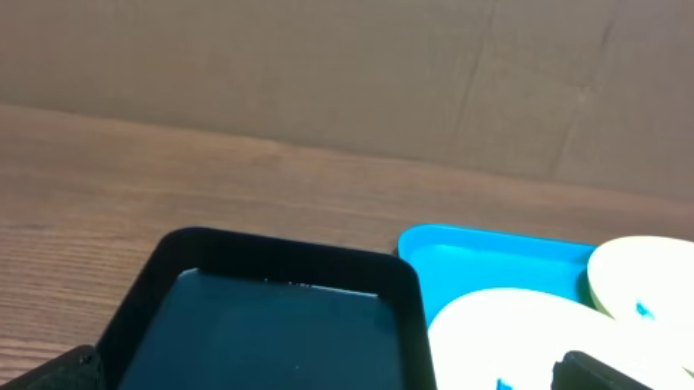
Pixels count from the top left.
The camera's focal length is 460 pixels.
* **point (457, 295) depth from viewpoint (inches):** 15.2
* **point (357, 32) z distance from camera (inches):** 21.9
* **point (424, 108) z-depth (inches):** 23.6
